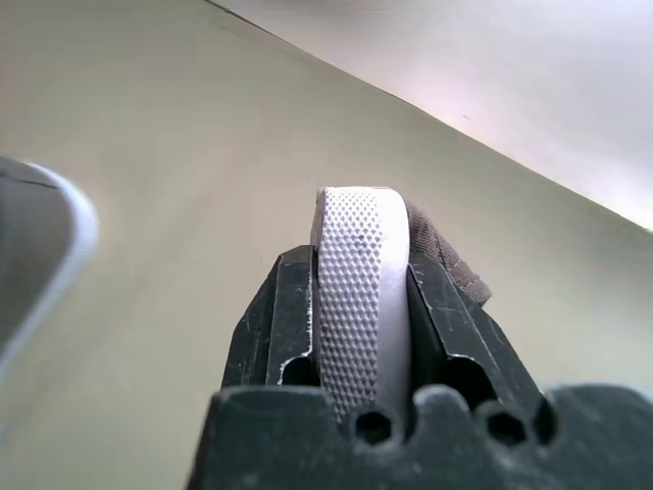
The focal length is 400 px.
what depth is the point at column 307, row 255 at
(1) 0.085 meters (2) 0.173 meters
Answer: 1
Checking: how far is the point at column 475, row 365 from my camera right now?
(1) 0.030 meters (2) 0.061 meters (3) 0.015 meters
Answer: 2
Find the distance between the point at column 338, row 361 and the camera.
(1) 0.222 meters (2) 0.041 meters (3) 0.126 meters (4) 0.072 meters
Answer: 4
